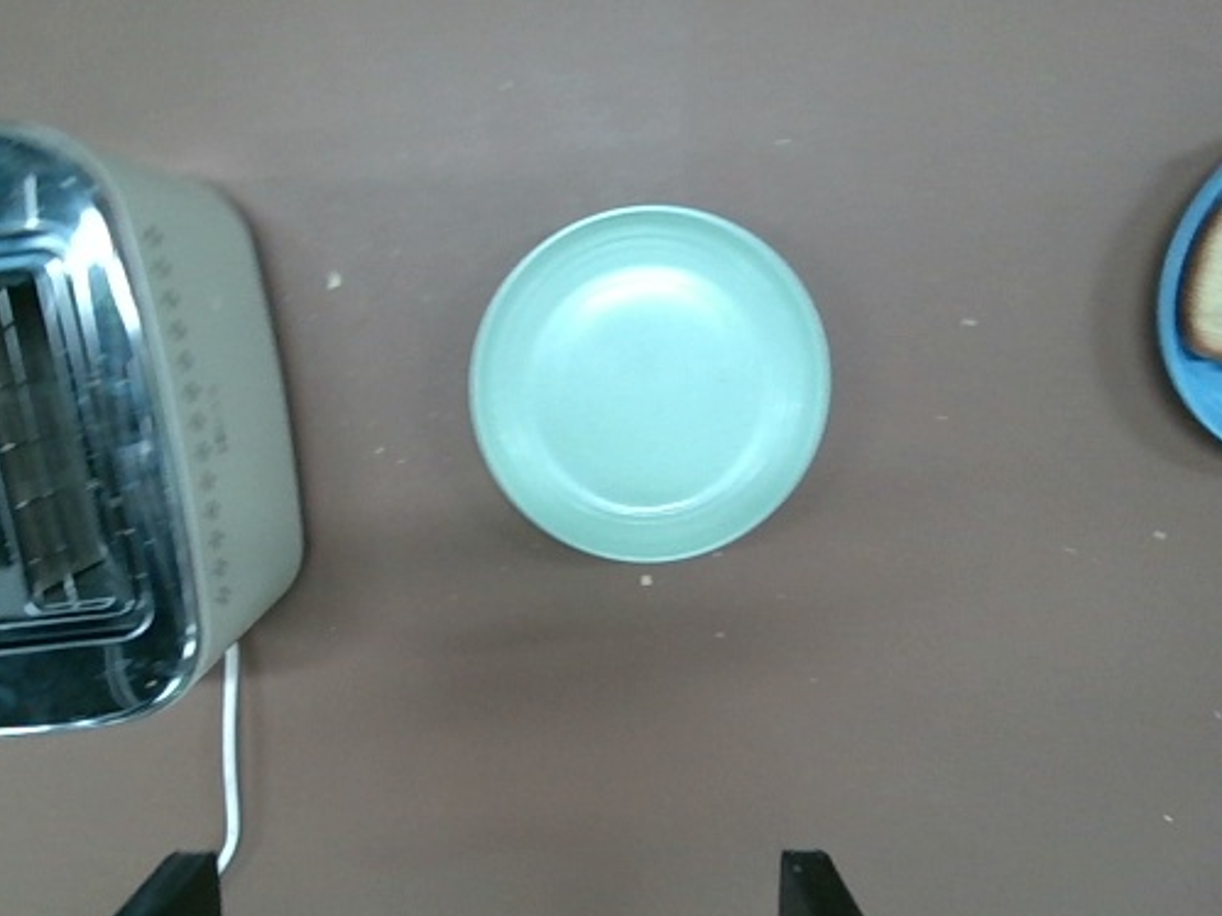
Q1. Moving the toaster which way, right or left, would make it more off-centre in the picture?
A. left
B. right
A1. A.

Q2. Would a gripper nudging the toaster straight to the image's closest side edge push it left or right?
A. right
B. left
A2. B.

